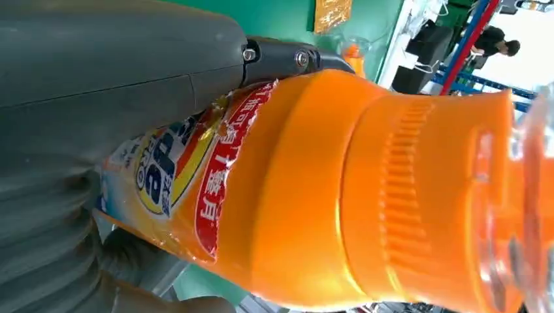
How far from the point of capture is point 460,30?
2061mm

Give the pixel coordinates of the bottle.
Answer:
[366,195]
